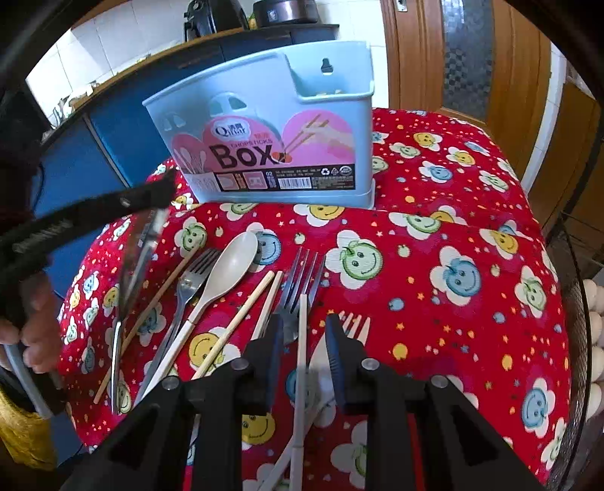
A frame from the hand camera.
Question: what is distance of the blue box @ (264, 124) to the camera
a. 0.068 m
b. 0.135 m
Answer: b

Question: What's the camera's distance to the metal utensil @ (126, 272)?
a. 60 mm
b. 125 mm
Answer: b

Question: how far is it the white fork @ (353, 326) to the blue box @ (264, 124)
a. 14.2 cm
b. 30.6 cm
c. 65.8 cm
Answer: a

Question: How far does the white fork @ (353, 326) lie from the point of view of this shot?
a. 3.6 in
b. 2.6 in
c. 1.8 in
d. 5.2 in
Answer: d

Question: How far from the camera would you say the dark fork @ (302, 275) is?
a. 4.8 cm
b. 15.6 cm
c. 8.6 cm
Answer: b

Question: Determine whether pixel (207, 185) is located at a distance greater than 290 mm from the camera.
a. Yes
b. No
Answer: b

